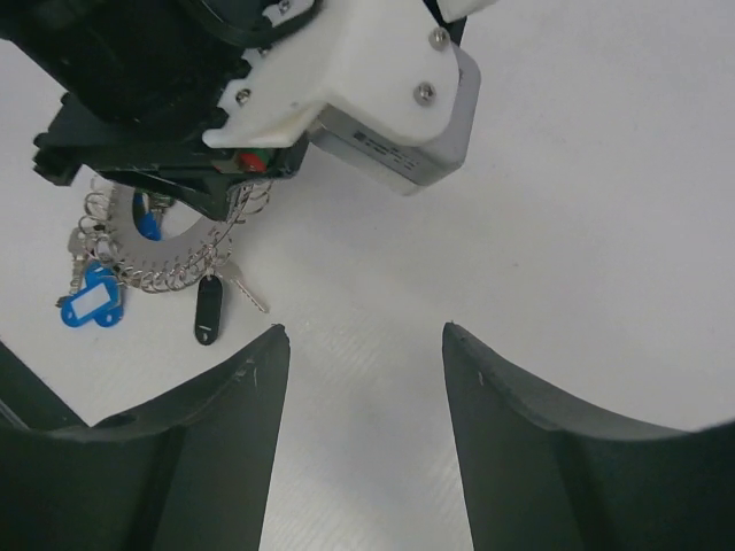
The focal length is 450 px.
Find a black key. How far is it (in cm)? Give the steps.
Pixel: (210, 295)
Edges: (205, 345), (212, 276)
Size in pixels = sqrt((212 - 205)^2 + (345 - 276)^2) = 69 px
True size ≈ 4.6 cm
Depth = focal length * true size / size in pixels = 450 * 4.6 / 69 = 30.0 cm
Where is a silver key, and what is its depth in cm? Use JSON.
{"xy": [231, 272], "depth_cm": 31.2}
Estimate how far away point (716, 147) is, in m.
0.307
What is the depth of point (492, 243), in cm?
30.4
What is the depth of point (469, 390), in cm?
11.3
